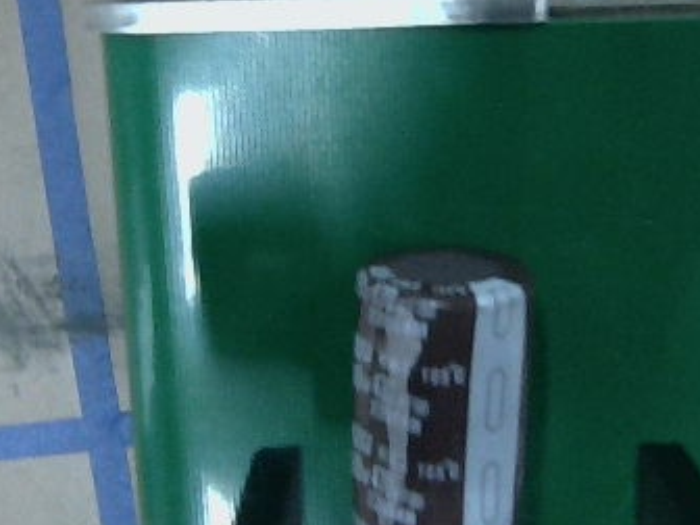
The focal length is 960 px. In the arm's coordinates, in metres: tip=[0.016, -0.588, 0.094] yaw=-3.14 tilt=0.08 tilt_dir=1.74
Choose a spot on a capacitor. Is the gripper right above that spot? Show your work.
Capacitor: at (442, 323)
Where the gripper would land: (457, 448)
Offset right in the picture ≈ -0.003 m
Offset up in the picture ≈ 0.024 m
Picture right, in the arm's axes = (cos(yaw), sin(yaw)) = (cos(-3.14), sin(-3.14)) = (-1.000, -0.002)
Picture up, in the arm's axes = (-sin(yaw), cos(yaw)) = (0.002, -1.000)
Move = offset right · picture right + offset up · picture up = -0.003 · (-1.000, -0.002) + 0.024 · (0.002, -1.000) = (0.003, -0.024) m
New position = tip + move = (0.016, -0.588) + (0.003, -0.024) = (0.019, -0.612) m
Length of the move = √(0.003² + (-0.024)²) = 0.024 m
Lined up (within 0.02 m)? 0.024 ≥ 0.02, so no
